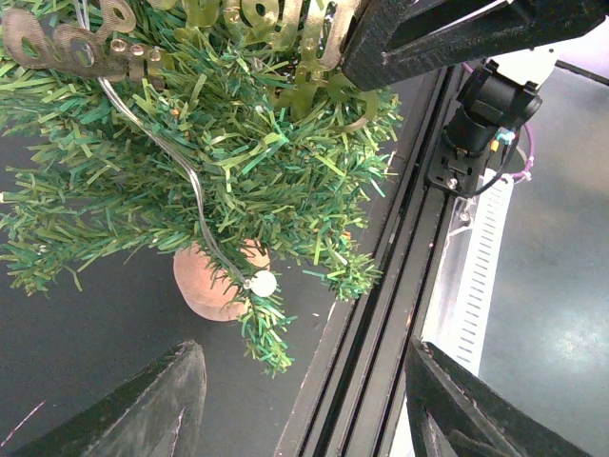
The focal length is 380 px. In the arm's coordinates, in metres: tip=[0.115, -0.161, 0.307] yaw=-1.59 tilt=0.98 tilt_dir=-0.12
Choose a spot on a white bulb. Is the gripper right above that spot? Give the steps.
White bulb: at (263, 283)
Spot straight below the gripper: (264, 422)
Error right in the image ≈ -0.011 m
Error up in the image ≈ 0.064 m
Image right, in the arm's axes = (cos(yaw), sin(yaw)) = (cos(-1.59), sin(-1.59)) = (-0.019, -1.000)
Image up, in the arm's axes = (-sin(yaw), cos(yaw)) = (1.000, -0.019)
Move = error right × image right + error up × image up = -0.011 × (-0.019, -1.000) + 0.064 × (1.000, -0.019) = (0.064, 0.010) m
New position = tip + move = (0.115, -0.161) + (0.064, 0.010) = (0.179, -0.151) m
Length of the move = √(0.064² + 0.010²) = 0.065 m
Lined up (within 0.02 m)? 0.065 ≥ 0.02, so no
